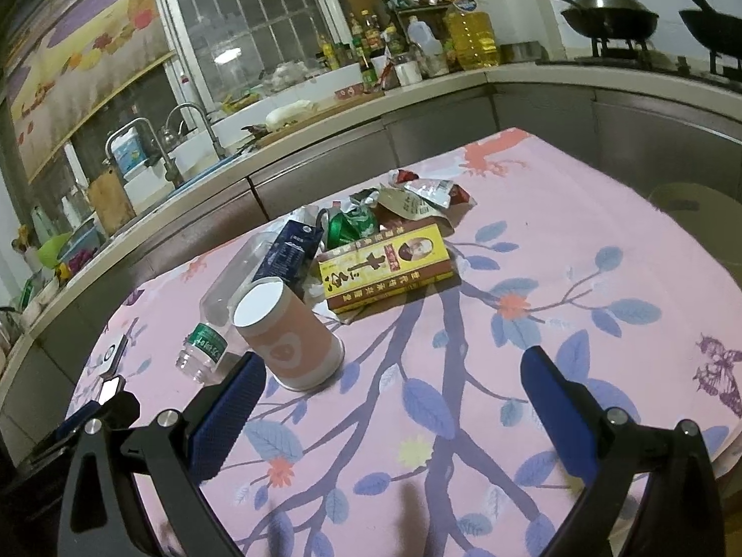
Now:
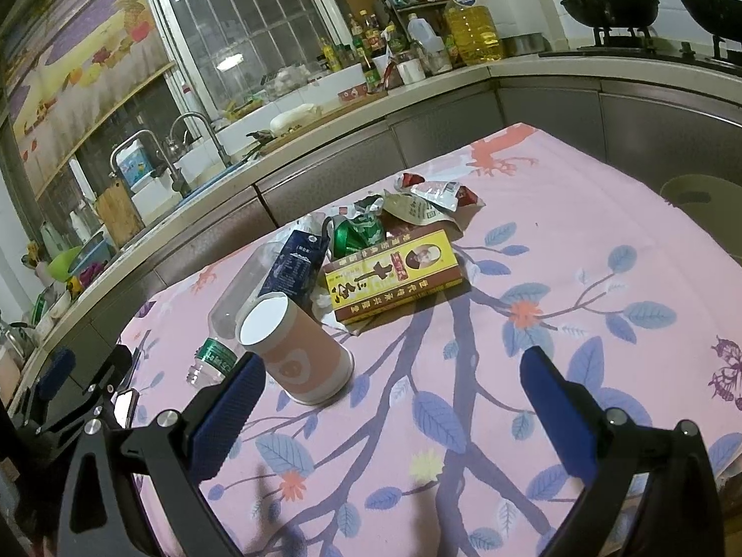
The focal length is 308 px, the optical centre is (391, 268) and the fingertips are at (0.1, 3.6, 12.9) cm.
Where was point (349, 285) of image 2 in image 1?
[342, 274]
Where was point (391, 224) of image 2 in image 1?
[384, 218]
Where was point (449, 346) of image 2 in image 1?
[439, 336]
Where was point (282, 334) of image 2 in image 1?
[275, 317]
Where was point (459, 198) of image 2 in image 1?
[452, 196]
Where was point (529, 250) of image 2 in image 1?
[518, 248]
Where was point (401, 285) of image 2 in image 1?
[393, 275]
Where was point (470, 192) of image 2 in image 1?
[462, 191]
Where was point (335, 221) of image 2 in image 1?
[330, 214]
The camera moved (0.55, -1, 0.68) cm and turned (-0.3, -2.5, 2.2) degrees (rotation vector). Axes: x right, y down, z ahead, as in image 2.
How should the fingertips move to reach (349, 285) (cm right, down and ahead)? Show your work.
In image 1: (342, 274)
Lens distortion: small
With the camera's turn undone = (342, 274) rotated by (0.3, 2.5, -2.2) degrees = (356, 274)
Shift in y = 274 - 285 = -11 px
Pixels from centre = 274 - 268 = 6 px
Depth = (focal length * move down - pixels from centre * move ahead) / shift = (308 * (-1) - 6 * 0.68) / (-11) = (-308 - 4.08) / (-11) = -312.08 / (-11) = 28.4 cm
Right of the camera = (x - centre x) * depth / focal length = (349 - 391) * 28.4 / 308 = -3.9 cm
Down from the camera = (y - centre y) * depth / focal length = (285 - 268) * 28.4 / 308 = 1.6 cm
From the fingertips = (right, down, depth) - fingertips = (-3.9, 1.6, 28.4) - (0.1, 3.6, 12.9) = (-4.0, -2.0, 15.5) cm
Would closing now pinch that exact spot? no
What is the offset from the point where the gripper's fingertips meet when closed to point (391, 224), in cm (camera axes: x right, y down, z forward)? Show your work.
In image 1: (384, 218)
Lens distortion: small
With the camera's turn undone = (384, 218) rotated by (0.3, 2.5, -2.2) degrees = (395, 216)
Shift in y = 216 - 224 = -8 px, too small to triangulate
Estimated depth ≈ 31.6 cm
Right of the camera = (x - centre x) * depth / focal length = (391 - 391) * 31.6 / 308 = 0.0 cm
Down from the camera = (y - centre y) * depth / focal length = (224 - 268) * 31.6 / 308 = -4.5 cm
From the fingertips = (right, down, depth) - fingertips = (0.0, -4.5, 31.6) - (0.1, 3.6, 12.9) = (-0.1, -8.1, 18.7) cm
Would closing now pinch that exact spot? no
